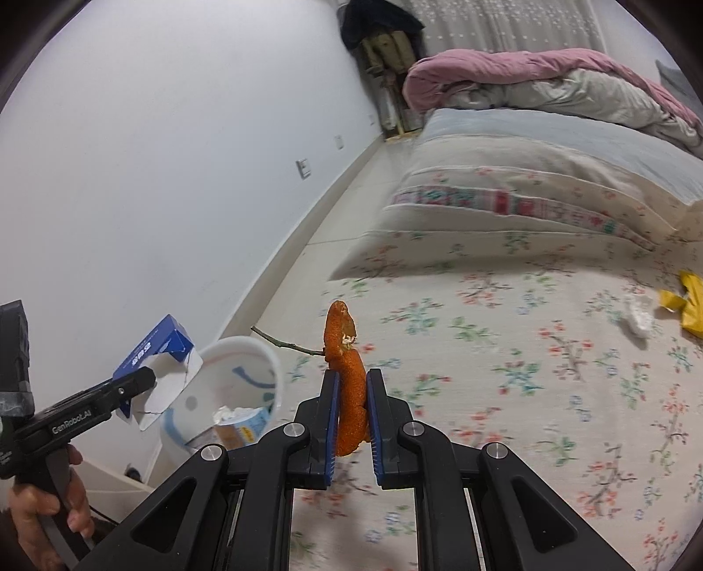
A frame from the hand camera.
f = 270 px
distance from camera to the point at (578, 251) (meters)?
0.216 meters
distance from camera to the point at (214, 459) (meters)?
0.059 meters
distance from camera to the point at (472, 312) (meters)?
0.232 meters
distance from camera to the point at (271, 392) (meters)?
0.403 meters
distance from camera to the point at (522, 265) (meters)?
0.246 meters
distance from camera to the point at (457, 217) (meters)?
0.239 meters
